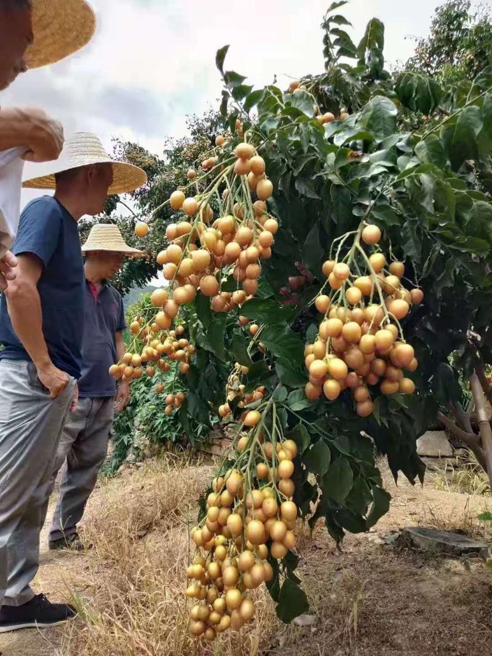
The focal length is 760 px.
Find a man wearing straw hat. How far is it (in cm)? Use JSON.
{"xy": [93, 383], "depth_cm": 362.3}
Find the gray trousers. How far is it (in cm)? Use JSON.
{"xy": [80, 461], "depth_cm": 366.8}
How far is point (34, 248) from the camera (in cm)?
260.0
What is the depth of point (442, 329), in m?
2.02
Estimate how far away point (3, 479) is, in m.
2.65
